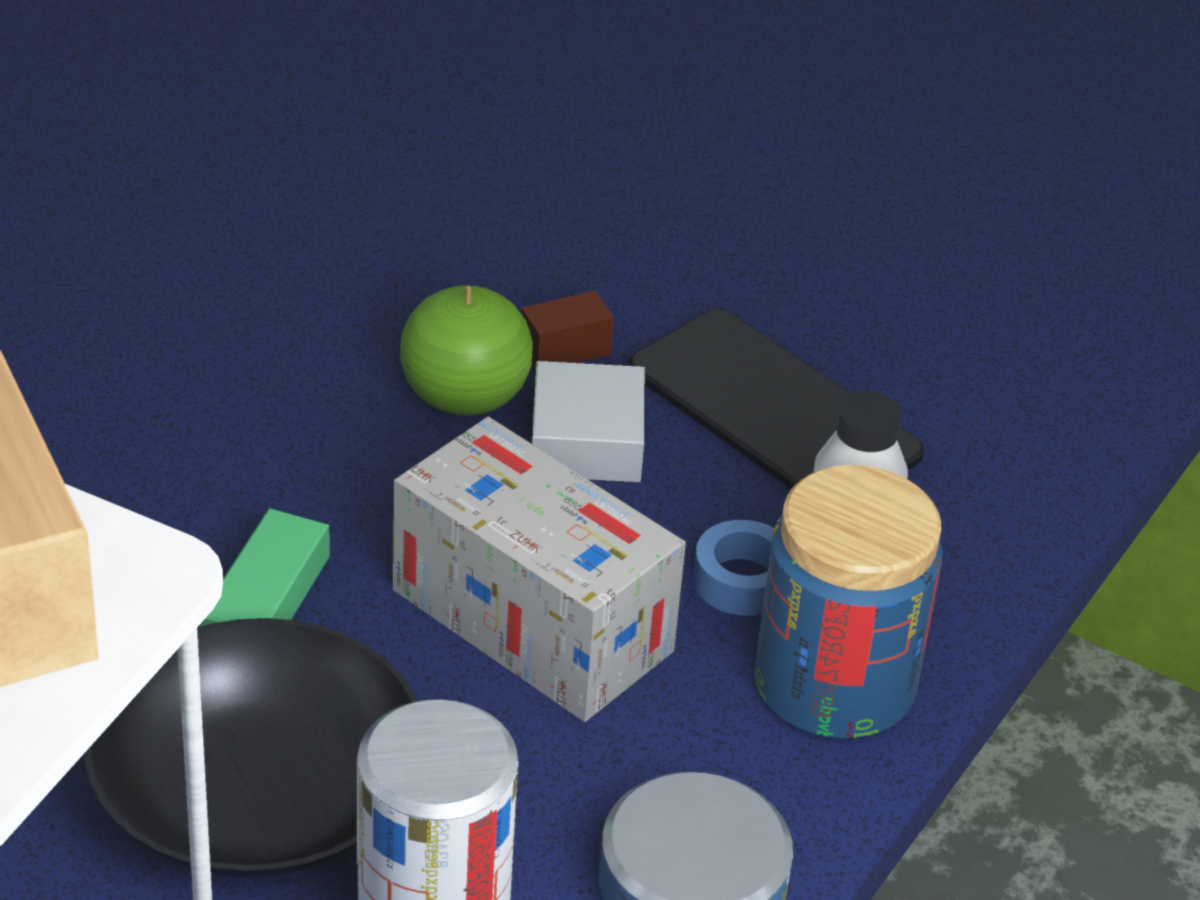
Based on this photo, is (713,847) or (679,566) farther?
(679,566)

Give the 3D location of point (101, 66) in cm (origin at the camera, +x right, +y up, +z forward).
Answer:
(-31.0, 23.8, 170.3)

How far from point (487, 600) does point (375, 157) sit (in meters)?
0.421

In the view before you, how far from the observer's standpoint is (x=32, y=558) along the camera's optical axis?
33.66 inches

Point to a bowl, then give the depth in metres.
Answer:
(255, 747), 1.283 metres

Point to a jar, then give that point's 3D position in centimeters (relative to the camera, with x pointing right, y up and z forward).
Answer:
(848, 601), at (11.3, -6.9, 124.8)

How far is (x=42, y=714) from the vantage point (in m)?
0.878

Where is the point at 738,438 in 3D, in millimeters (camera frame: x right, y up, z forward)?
(74, 6, 1462)

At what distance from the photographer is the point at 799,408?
1483mm

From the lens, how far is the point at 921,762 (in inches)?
51.41

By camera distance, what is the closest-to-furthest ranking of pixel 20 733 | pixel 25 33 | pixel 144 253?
pixel 20 733 → pixel 144 253 → pixel 25 33

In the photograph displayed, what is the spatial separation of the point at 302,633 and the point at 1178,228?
63.5 cm

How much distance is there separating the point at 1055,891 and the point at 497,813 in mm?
1384

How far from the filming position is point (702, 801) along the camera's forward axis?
1.233m

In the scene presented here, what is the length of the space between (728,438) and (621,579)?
0.678 ft

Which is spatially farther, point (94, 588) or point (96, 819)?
point (96, 819)

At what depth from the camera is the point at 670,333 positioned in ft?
5.004

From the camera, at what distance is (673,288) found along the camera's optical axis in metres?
1.569

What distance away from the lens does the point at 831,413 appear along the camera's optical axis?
148.2 centimetres
